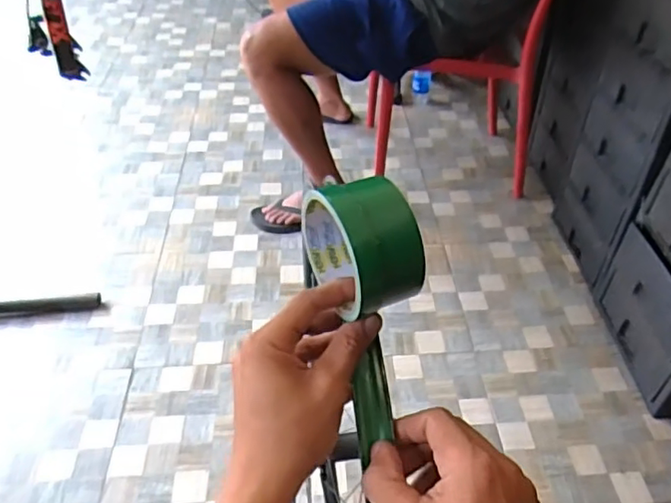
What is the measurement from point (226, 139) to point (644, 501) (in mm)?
1681

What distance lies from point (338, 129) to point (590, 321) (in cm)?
114.8

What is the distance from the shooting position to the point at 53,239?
1.811 m

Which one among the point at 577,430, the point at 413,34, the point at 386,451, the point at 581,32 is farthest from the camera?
the point at 581,32

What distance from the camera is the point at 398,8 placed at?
151.6 centimetres

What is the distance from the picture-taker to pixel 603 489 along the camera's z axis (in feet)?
3.851

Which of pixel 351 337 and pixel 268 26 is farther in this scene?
pixel 268 26

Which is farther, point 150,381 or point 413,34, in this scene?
point 413,34

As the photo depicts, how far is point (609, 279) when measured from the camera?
149.3 cm

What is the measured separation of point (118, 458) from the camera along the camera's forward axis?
123.4 centimetres

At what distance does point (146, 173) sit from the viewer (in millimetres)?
2004

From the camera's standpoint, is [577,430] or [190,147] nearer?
[577,430]

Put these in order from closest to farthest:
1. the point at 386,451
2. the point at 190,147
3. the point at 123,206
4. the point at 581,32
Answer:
1. the point at 386,451
2. the point at 581,32
3. the point at 123,206
4. the point at 190,147

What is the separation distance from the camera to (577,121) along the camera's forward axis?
1.720 m

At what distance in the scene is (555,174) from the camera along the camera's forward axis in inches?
76.27

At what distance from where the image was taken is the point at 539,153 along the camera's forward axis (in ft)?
6.516

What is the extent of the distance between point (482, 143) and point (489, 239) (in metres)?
0.577

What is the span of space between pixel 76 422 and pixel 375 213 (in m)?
1.175

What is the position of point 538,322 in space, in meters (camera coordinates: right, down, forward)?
(0.517, 0.181, 1.508)

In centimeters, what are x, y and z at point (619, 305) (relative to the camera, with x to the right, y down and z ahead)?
(69.8, 13.1, 144.3)

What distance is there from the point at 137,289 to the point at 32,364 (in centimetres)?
30.2

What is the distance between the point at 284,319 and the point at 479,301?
4.161 feet

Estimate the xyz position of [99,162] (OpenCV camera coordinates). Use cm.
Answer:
(-79.4, -30.1, 205.8)
